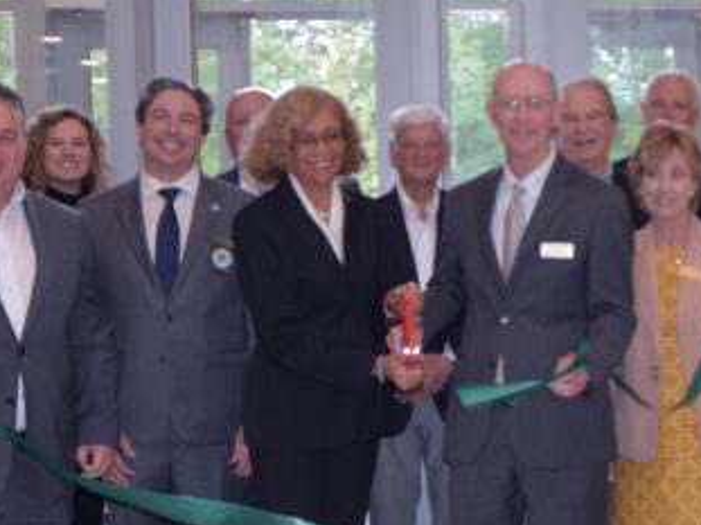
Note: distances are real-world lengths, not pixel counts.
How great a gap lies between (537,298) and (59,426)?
1.20 m

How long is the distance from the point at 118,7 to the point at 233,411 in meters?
2.49

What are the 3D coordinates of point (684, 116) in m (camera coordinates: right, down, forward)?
(1.05, -0.46, 4.86)

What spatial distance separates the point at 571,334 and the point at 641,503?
1.87 ft

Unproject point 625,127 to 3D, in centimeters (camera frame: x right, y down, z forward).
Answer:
(111, -55, 625)

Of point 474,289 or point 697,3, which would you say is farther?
point 697,3

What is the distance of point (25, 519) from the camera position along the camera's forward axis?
382 centimetres

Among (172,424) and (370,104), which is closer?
(172,424)

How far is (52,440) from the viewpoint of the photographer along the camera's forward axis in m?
3.80

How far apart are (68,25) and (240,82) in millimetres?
697

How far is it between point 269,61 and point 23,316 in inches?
105

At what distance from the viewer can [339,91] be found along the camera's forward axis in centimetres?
625

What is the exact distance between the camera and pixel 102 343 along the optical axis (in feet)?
13.0

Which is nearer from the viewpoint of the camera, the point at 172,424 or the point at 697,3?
the point at 172,424

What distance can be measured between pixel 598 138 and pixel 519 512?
1.26 m

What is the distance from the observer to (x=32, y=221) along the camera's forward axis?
12.6ft

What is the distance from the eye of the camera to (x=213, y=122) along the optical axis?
616 cm

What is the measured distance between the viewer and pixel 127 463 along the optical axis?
167 inches

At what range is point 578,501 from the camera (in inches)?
147

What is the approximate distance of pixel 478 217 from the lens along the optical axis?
3819mm

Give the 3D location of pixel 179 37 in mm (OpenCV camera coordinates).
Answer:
(-667, -883, 6238)
